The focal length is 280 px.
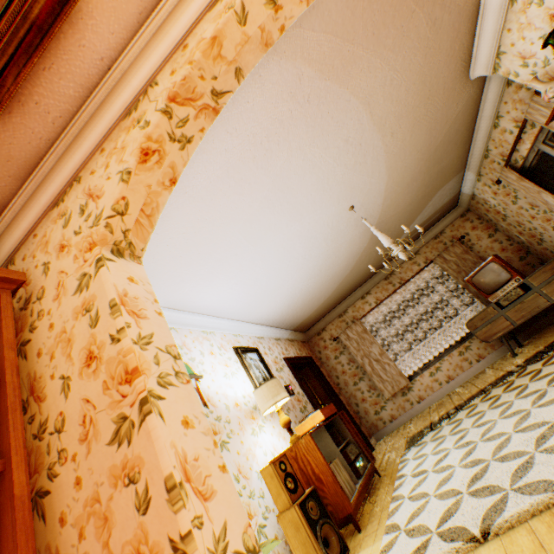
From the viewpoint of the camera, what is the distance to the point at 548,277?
15.8 feet

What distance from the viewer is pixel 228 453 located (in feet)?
9.80

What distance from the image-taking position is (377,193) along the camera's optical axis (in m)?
4.55

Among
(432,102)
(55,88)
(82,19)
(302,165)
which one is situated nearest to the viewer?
(82,19)

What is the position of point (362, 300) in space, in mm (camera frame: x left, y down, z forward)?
(-2371, 662, 7703)

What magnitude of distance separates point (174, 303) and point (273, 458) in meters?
2.37

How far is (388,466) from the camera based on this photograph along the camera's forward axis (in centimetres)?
422

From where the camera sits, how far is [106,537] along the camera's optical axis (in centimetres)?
102

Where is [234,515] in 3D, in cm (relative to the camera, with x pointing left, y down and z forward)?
(16, 89, 104)

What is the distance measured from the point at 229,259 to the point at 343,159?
193cm

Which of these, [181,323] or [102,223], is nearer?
[102,223]

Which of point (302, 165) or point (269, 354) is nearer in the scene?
point (302, 165)

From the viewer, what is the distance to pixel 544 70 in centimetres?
293

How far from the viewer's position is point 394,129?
11.8ft

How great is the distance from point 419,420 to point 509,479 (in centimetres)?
445

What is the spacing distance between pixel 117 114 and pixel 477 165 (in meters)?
6.26

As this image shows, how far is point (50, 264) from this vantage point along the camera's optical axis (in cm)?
172

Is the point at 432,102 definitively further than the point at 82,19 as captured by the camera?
Yes

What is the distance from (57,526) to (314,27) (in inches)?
133

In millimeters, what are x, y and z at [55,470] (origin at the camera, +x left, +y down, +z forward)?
(990, 866, 1240)

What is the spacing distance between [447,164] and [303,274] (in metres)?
3.33

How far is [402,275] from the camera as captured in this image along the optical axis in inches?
291

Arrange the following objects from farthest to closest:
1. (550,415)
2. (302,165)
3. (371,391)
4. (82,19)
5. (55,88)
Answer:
1. (371,391)
2. (302,165)
3. (550,415)
4. (55,88)
5. (82,19)
